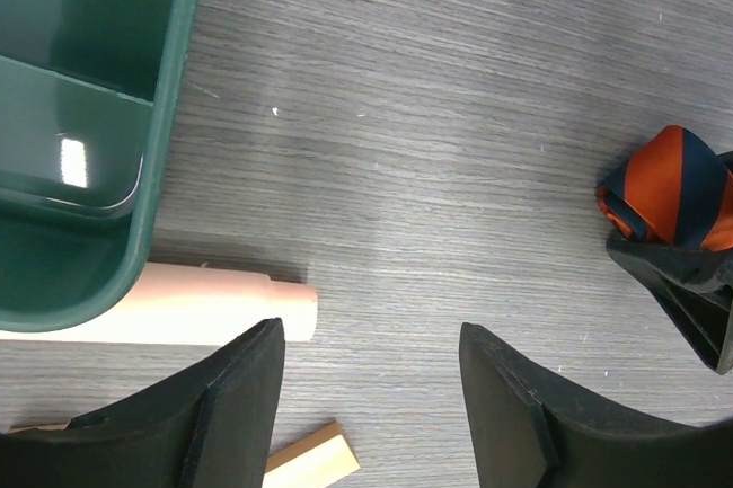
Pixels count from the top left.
Between the wooden block seen at (316,462) and the dark green plastic tray seen at (41,79), the object the gripper's fingertips would have to travel farther to reach is the dark green plastic tray.
With respect to the orange-and-navy diagonally striped fabric necktie, the fingertips show up on the left side of the frame.
Vertical direction in the photo, the orange-and-navy diagonally striped fabric necktie to the dark green plastic tray seen at (41,79): up.
